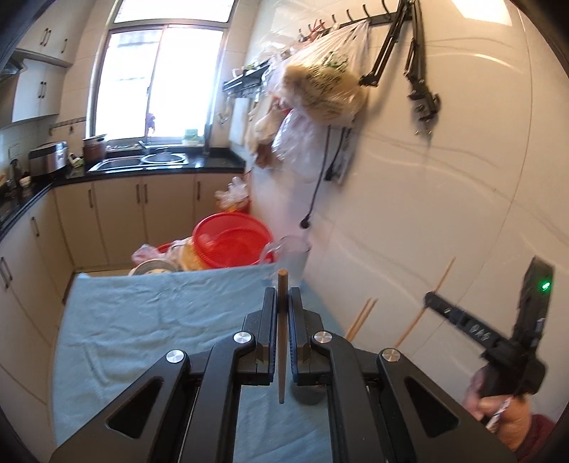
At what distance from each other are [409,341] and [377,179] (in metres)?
0.432

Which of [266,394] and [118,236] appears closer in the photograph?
[266,394]

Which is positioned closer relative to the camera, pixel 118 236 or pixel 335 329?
pixel 335 329

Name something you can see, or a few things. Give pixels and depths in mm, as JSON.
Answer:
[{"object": "blue cloth", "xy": [142, 320], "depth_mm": 401}, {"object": "kitchen counter", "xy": [160, 167], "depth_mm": 1198}, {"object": "cup", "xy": [309, 394], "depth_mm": 300}, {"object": "red basin", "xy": [231, 245], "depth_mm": 1010}, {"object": "dark brown chopstick", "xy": [282, 331], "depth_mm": 117}, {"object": "white tiled wall", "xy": [444, 177], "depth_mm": 354}]

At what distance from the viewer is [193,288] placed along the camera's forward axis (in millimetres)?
537

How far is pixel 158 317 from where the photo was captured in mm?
426

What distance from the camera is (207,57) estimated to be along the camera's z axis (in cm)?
134.0

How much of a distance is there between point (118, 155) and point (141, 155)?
0.766 ft

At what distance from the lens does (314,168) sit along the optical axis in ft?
2.304

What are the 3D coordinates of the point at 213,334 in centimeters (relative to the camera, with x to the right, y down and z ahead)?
(-15.2, 21.3, 43.0)

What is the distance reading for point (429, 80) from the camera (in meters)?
0.317

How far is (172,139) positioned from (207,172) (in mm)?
692

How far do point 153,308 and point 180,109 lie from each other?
5.749 feet

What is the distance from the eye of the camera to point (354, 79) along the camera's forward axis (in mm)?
430

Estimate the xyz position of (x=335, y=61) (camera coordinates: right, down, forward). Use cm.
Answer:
(13.2, -44.0, 40.5)

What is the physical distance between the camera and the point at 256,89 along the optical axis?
117.4cm

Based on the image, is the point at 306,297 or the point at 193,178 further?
the point at 193,178

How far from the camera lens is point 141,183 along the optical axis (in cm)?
115.7
